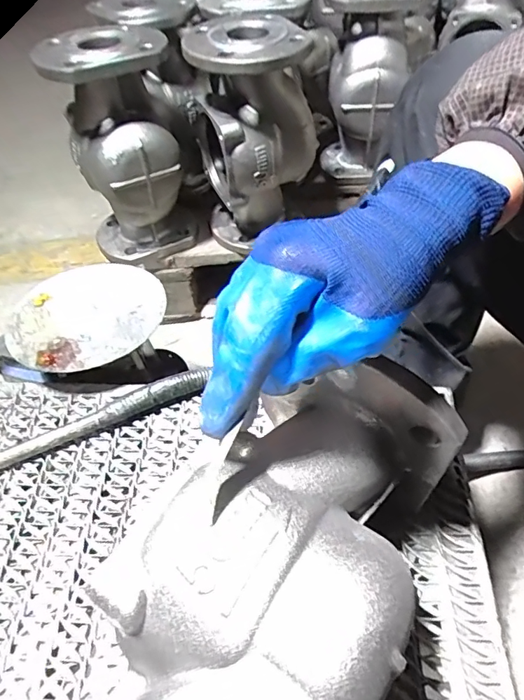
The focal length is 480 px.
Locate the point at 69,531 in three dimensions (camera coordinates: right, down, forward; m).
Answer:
(-0.161, 0.151, 0.402)

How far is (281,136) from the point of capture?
63.7 cm

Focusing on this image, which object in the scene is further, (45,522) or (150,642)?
(45,522)

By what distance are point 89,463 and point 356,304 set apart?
1.073ft

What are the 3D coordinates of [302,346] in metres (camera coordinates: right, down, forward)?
(0.020, -0.002, 0.231)

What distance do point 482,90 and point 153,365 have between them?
511 millimetres

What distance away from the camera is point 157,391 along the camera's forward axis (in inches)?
18.21

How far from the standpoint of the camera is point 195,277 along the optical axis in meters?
0.775

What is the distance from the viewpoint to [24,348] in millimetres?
482

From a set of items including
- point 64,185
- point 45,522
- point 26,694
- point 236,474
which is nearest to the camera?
point 236,474

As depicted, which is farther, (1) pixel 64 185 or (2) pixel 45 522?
(1) pixel 64 185

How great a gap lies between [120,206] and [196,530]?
52.5 cm

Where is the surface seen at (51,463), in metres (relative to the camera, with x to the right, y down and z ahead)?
(-0.195, 0.105, 0.444)

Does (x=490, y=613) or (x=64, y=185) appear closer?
(x=490, y=613)

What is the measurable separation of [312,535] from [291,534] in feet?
0.044

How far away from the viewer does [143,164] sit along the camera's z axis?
60.7cm

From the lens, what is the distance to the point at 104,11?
2.186 ft

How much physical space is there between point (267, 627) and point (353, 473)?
0.102m

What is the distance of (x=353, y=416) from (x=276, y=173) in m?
0.463

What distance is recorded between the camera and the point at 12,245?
3.251 ft

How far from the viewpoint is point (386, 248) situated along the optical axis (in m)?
0.222

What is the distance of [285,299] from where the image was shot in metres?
0.216

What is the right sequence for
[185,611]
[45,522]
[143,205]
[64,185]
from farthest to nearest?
[64,185] > [143,205] > [45,522] > [185,611]
